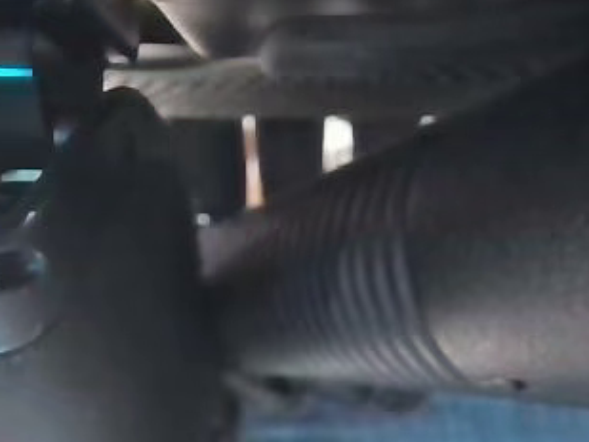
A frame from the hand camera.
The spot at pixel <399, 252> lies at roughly 6.2 cm from the camera.
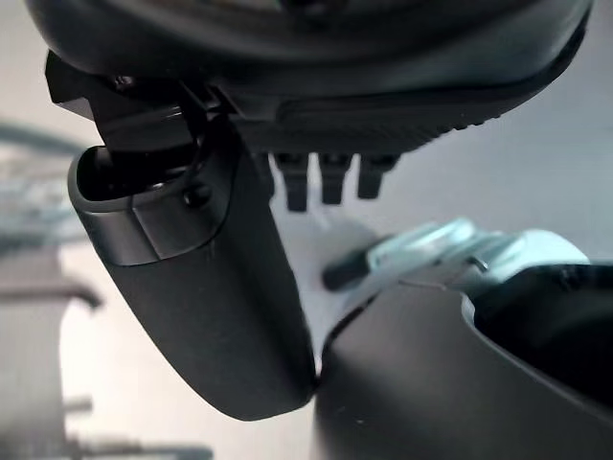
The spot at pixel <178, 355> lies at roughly 8.5 cm from the camera.
